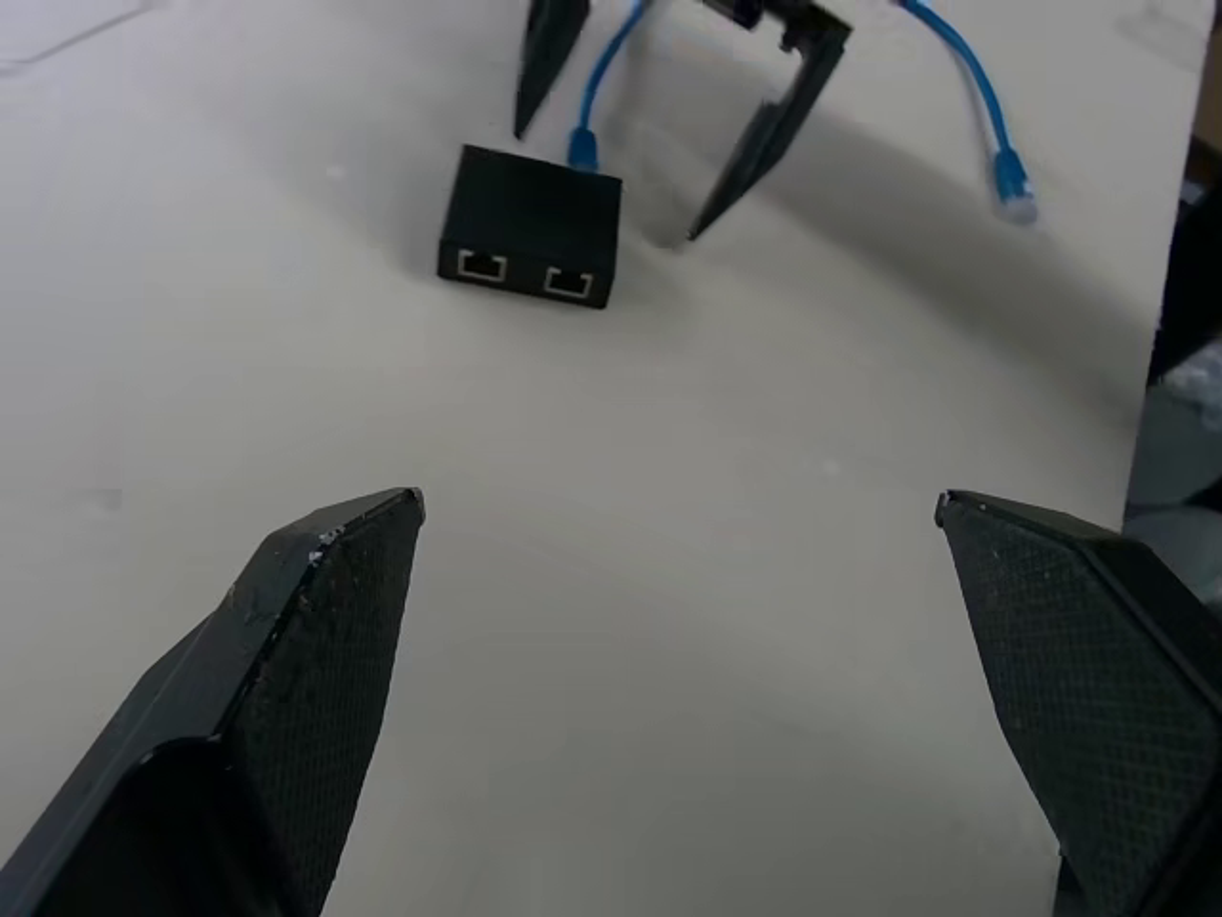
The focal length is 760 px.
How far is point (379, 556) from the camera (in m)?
0.085
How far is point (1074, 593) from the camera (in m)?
0.072
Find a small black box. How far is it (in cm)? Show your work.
Position in the image: (531, 228)
Endpoints: (450, 210), (615, 243)
Apparent span = √((615 − 450)² + (243 − 210)²) = 168 px
True span ≈ 5.2 cm
Distance from the camera = focal length × true span / apparent span = 760 × 5.2 / 168 = 23.5 cm
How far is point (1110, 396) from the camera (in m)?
0.281
